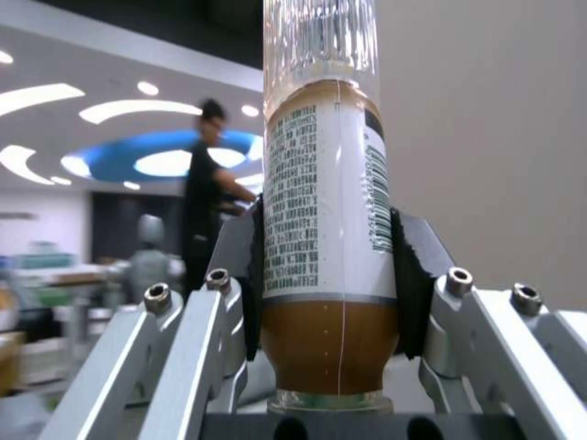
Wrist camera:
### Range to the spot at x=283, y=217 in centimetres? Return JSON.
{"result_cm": 11.1}

